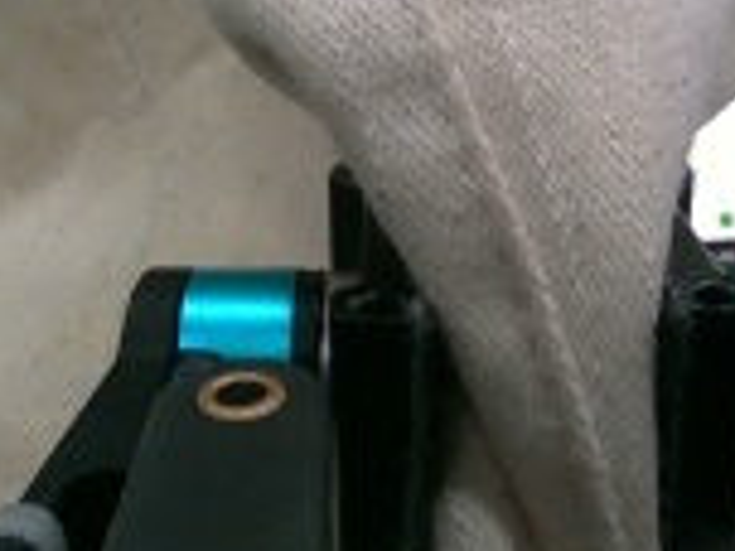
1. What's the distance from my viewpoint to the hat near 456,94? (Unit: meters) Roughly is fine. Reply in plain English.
In camera coordinates, the hat near 456,94 has a depth of 0.08 meters.
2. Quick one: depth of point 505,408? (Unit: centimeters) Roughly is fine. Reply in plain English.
Point 505,408 lies at roughly 9 centimeters from the camera.
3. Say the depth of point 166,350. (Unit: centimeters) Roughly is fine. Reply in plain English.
The distance from the camera to point 166,350 is 9 centimeters.
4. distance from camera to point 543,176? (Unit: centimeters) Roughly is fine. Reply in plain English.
The distance between the lens and point 543,176 is 8 centimeters.
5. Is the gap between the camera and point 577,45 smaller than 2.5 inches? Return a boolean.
False
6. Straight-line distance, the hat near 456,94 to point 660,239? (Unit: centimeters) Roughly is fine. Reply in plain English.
Measured in 3D, the distance from the hat near 456,94 to point 660,239 is 2 centimeters.
